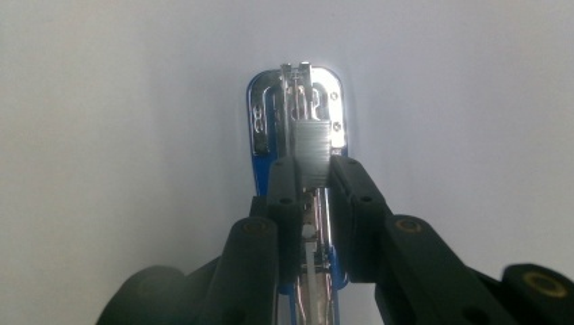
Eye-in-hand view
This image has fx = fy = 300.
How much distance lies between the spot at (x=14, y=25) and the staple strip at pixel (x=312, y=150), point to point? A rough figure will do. Straight line: 0.21 meters.
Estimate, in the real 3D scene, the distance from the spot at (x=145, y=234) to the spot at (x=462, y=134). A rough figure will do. The distance is about 0.21 meters.
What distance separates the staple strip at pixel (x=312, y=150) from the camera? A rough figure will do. Estimated at 0.10 meters.
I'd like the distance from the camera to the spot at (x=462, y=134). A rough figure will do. Estimated at 0.18 meters.
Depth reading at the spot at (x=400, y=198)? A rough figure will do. About 0.18 meters.
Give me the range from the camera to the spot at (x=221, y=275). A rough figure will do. Around 0.06 meters.
